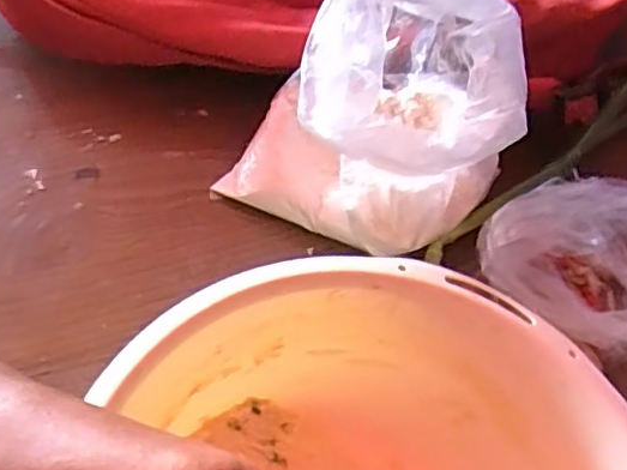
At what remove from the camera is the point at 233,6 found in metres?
0.438

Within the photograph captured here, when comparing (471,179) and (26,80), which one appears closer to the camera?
(471,179)

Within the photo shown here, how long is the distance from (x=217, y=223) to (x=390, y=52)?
153 mm

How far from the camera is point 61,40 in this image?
1.514ft

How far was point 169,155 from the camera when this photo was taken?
17.81 inches

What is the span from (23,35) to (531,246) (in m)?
0.367

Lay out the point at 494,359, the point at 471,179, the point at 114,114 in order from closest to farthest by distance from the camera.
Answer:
1. the point at 494,359
2. the point at 471,179
3. the point at 114,114

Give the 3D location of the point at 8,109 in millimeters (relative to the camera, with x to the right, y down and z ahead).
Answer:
(-210, -87, 448)

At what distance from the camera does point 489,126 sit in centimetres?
35.3

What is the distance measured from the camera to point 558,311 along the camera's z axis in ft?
1.177

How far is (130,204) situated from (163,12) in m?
0.124

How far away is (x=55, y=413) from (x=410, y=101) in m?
0.307

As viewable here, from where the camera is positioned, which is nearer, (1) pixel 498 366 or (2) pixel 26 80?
(1) pixel 498 366

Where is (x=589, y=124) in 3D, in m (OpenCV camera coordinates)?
(0.181, -0.074, 0.477)

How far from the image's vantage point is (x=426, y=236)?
1.303ft

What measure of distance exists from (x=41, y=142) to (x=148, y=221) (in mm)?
96

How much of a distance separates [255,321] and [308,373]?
0.192 feet

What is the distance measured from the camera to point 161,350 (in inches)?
10.92

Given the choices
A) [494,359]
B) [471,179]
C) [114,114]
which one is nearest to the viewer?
[494,359]

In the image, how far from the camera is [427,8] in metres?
0.397

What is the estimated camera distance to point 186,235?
1.378ft

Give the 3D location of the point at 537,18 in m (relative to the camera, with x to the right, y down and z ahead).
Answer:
(0.149, -0.146, 0.478)

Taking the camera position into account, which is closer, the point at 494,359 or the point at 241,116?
the point at 494,359
